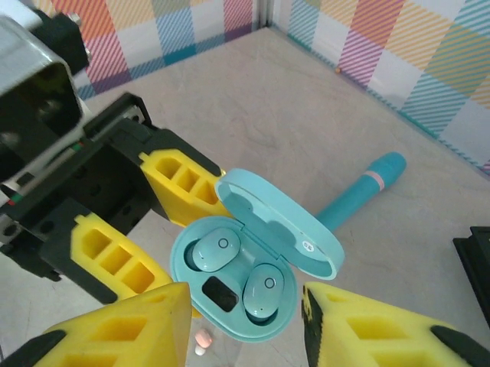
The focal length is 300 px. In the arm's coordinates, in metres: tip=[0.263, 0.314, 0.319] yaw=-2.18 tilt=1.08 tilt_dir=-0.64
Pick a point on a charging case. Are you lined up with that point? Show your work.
Charging case: pixel (279, 235)
Going straight down, the gripper lands at: (242, 321)
Offset right in the picture ≈ 0.017 m
Offset up in the picture ≈ 0.034 m
Picture right, in the arm's axes = (cos(yaw), sin(yaw)) = (cos(-2.18), sin(-2.18)) = (-0.572, -0.820)
Picture up, in the arm's axes = (-sin(yaw), cos(yaw)) = (0.820, -0.572)
Move = offset right · picture right + offset up · picture up = 0.017 · (-0.572, -0.820) + 0.034 · (0.820, -0.572) = (0.018, -0.033) m
Goal = tip + move = (0.263, 0.314) + (0.018, -0.033) = (0.281, 0.281) m
Length of the move = √(0.018² + (-0.033)²) = 0.038 m
Lined up (within 0.02 m)? 0.038 ≥ 0.02, so no
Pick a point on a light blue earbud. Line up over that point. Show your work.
Light blue earbud: pixel (218, 248)
Going straight down, the gripper lands at: (242, 321)
Offset right in the picture ≈ -0.010 m
Offset up in the picture ≈ 0.026 m
Picture right, in the arm's axes = (cos(yaw), sin(yaw)) = (cos(-2.18), sin(-2.18)) = (-0.572, -0.820)
Picture up, in the arm's axes = (-sin(yaw), cos(yaw)) = (0.820, -0.572)
Move = offset right · picture right + offset up · picture up = -0.010 · (-0.572, -0.820) + 0.026 · (0.820, -0.572) = (0.027, -0.007) m
Goal = tip + move = (0.263, 0.314) + (0.027, -0.007) = (0.290, 0.307) m
Length of the move = √(0.027² + (-0.007)²) = 0.028 m
Lined up already (within 0.02 m)? 0.028 ≥ 0.02, so no
